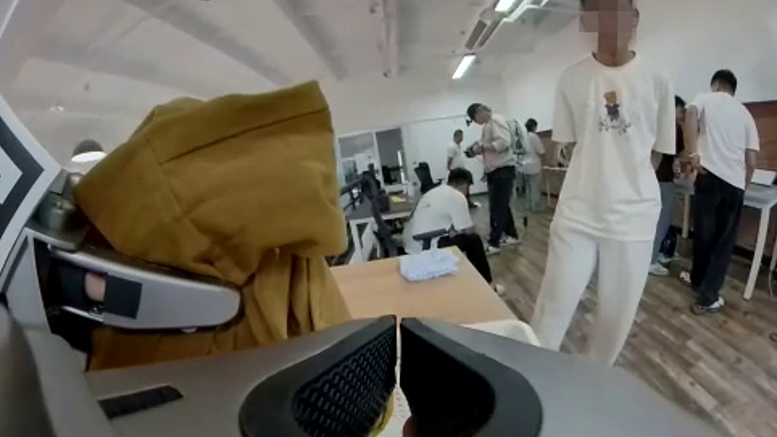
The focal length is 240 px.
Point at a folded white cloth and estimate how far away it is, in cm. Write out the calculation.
Location: (427, 262)
Edges: (400, 270), (456, 259)
Size in pixels = √((456 - 400)² + (270 - 259)²) = 57 px
Physical size ≈ 22.2 cm
Distance = focal length · physical size / size in pixels = 240 · 22.2 / 57 = 93.5 cm
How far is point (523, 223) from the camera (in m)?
3.288
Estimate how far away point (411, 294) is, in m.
0.776
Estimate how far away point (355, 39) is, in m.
3.748
